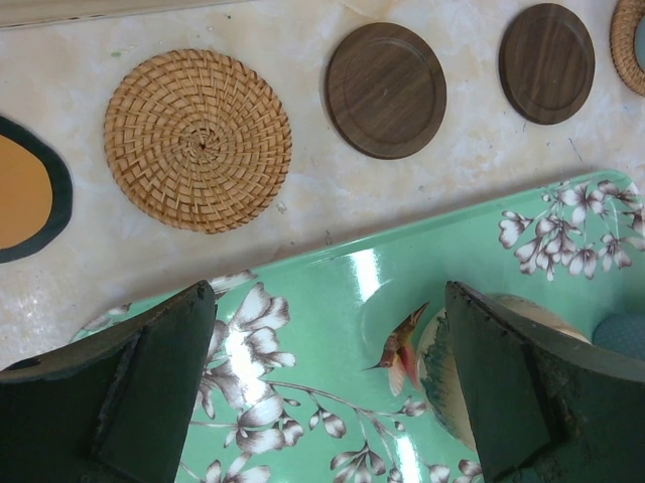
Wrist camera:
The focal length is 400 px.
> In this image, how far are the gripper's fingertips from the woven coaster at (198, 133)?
141 mm, roughly.
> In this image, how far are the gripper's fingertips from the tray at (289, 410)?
154 mm, roughly.
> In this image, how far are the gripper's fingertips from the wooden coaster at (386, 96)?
170 mm, roughly.
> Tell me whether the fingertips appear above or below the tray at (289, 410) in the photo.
The fingertips appear above the tray at (289, 410) in the photo.
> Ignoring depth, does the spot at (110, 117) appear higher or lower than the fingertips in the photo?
The spot at (110, 117) is higher in the photo.
